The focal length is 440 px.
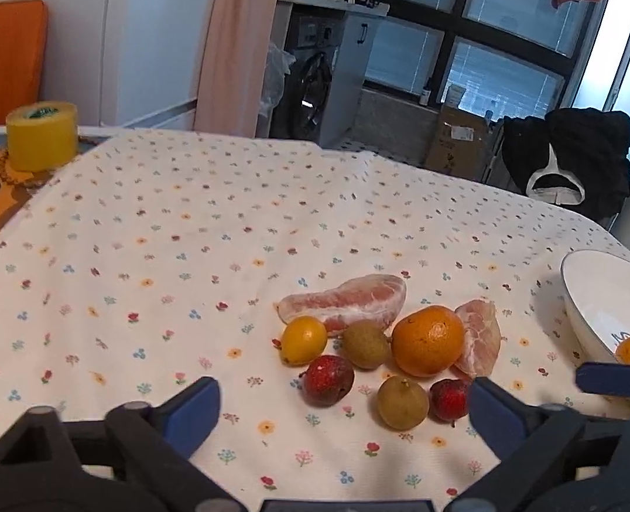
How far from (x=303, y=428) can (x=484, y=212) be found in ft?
1.194

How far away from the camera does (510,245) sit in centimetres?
41.9

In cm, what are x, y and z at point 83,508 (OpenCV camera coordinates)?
(-3.8, 3.9, 5.4)

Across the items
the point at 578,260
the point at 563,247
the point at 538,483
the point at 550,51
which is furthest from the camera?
the point at 550,51

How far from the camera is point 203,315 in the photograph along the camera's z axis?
25.3 centimetres

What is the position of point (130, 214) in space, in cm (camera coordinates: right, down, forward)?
(-14.9, -3.4, 32.9)

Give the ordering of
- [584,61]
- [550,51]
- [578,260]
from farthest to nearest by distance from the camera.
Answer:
[550,51] → [584,61] → [578,260]

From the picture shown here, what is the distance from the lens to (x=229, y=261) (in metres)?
0.301

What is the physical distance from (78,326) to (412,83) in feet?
9.443

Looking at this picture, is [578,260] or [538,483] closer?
[538,483]

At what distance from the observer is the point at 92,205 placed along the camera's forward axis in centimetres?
30.8

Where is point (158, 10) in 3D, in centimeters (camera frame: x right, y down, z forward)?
(-36.2, -55.8, 83.5)

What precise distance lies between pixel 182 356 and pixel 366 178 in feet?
1.034

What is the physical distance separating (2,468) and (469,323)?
0.850 feet

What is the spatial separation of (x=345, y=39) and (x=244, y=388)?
218.4cm

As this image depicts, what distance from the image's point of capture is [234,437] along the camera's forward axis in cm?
19.0

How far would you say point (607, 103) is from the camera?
5.231 feet

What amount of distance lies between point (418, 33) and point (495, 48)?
510mm

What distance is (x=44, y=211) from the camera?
0.294m

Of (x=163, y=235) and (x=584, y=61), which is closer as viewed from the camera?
(x=163, y=235)

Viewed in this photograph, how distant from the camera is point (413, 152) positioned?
2.780 metres

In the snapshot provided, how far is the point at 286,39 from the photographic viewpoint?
4.930 ft
